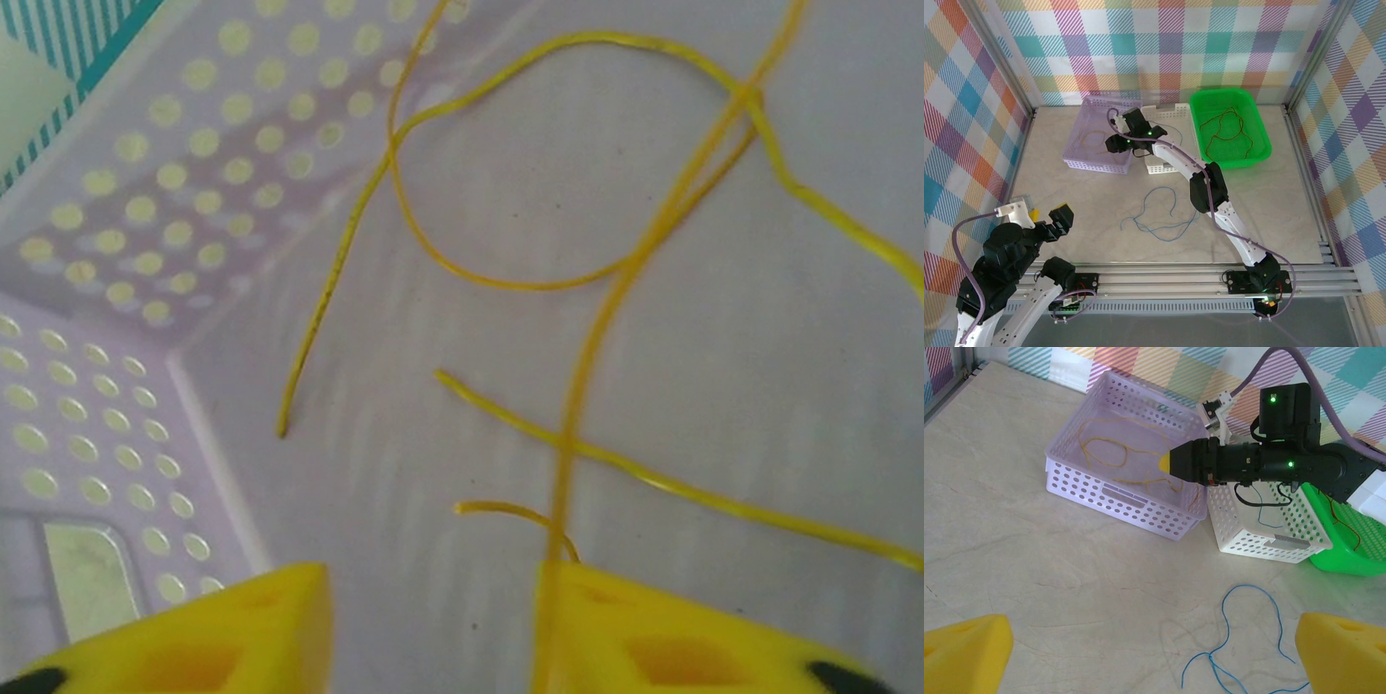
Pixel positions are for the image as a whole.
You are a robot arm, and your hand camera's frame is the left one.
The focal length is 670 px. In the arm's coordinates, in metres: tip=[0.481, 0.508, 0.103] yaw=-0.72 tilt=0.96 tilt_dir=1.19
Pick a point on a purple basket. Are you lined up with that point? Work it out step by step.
Purple basket: pixel (107, 225)
Where the gripper would land if it went straight down: (573, 617)
Gap right in the picture ≈ -0.121 m
Gap up in the picture ≈ 0.114 m
Picture right, in the arm's axes = (cos(yaw), sin(yaw)) = (cos(-0.72), sin(-0.72)) = (0.752, -0.659)
Picture up, in the arm's axes = (-sin(yaw), cos(yaw)) = (0.659, 0.752)
Move = gap right × picture right + gap up × picture up = -0.121 × (0.752, -0.659) + 0.114 × (0.659, 0.752) = (-0.016, 0.165) m
New position = tip + move = (0.481, 0.508) + (-0.016, 0.165) = (0.465, 0.673) m
Length of the move = √((-0.016)² + 0.165²) = 0.166 m
Lined up (within 0.02 m)? 0.166 ≥ 0.02, so no
